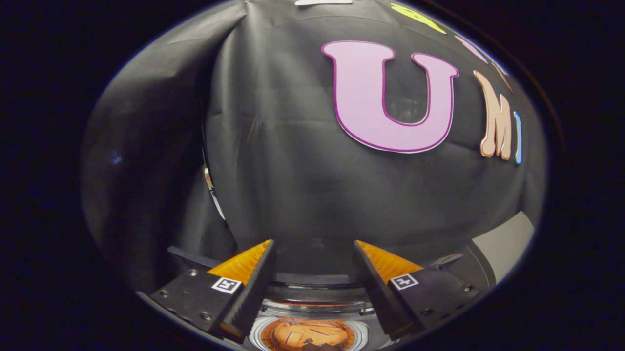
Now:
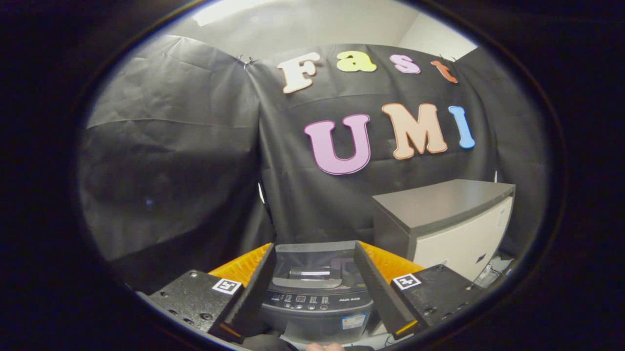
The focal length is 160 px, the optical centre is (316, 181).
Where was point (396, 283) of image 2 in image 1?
on the gripper
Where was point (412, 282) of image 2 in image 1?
on the gripper
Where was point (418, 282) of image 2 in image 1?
on the gripper
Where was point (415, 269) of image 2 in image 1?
on the gripper
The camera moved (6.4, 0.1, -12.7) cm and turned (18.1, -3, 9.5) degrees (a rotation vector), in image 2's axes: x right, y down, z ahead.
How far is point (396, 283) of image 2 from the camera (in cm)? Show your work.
Match in image 1: it moves with the camera, so can't triangulate
Depth ≈ 6.5 cm
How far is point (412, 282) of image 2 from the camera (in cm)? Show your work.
Match in image 1: it moves with the camera, so can't triangulate
Depth ≈ 6.1 cm
